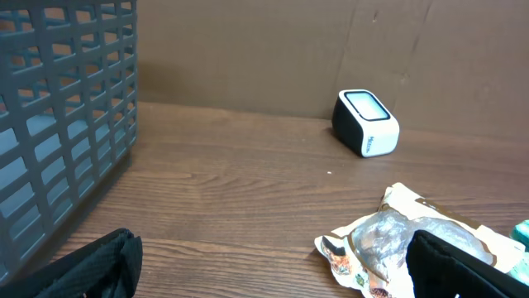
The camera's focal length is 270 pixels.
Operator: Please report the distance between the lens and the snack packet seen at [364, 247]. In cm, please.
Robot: ~28.4 cm.
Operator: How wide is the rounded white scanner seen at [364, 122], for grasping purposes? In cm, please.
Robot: ~10.2 cm.
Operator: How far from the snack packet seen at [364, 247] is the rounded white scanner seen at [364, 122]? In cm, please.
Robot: ~25.2 cm.
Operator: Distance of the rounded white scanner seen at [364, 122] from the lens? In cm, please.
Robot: ~47.4 cm.
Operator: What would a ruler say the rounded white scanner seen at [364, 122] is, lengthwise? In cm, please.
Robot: ~14.3 cm.
